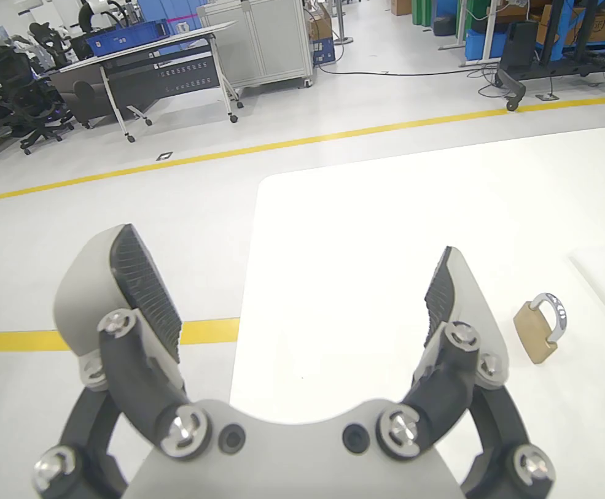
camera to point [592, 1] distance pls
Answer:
1.64 metres.
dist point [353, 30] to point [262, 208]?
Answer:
4.84 metres.
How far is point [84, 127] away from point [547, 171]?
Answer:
4.33 metres.
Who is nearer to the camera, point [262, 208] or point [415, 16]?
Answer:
Point [262, 208].
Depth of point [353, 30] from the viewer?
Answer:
4.06 metres.
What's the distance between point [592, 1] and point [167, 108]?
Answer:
3.76 metres.
